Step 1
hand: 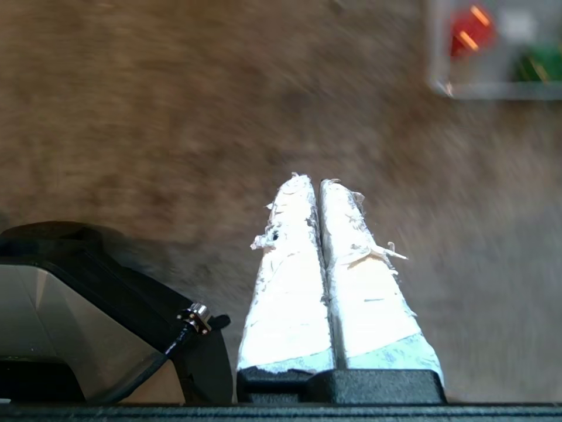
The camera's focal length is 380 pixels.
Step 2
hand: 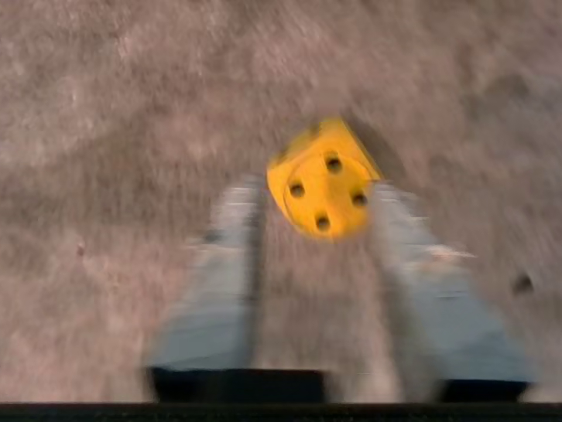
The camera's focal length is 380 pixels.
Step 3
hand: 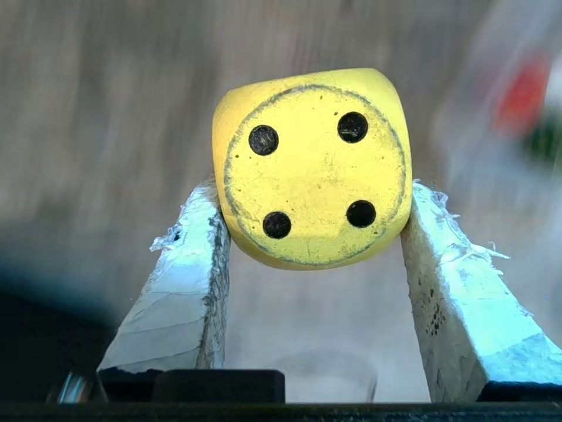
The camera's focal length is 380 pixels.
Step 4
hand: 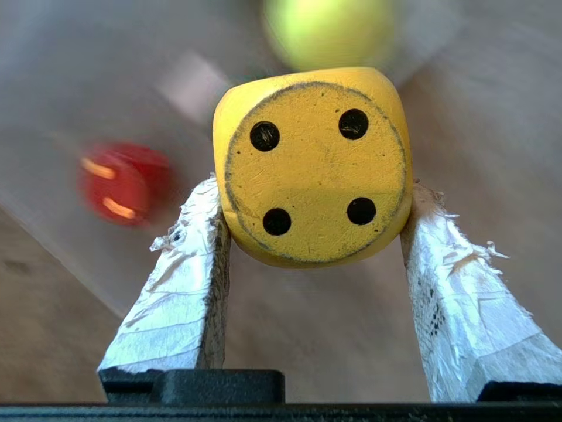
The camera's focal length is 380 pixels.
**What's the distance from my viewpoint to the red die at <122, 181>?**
0.268m

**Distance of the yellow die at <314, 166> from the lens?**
0.105m

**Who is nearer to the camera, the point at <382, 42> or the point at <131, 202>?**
the point at <382, 42>

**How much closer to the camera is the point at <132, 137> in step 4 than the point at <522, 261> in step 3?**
0.248m

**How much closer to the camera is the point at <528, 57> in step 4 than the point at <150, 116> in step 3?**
0.095m

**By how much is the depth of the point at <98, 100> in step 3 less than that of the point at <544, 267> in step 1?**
0.240m

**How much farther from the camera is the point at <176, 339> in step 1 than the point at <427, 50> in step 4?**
0.114m

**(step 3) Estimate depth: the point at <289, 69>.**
0.342m

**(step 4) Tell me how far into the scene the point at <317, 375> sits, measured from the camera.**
0.331m

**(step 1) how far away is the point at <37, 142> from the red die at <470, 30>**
0.608m

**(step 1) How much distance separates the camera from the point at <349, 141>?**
0.539m

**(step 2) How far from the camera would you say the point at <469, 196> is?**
0.240m

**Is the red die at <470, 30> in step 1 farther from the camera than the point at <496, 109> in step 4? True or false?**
true

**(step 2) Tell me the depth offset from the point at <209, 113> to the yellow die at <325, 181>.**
-0.041m

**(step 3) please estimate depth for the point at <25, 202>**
0.392m

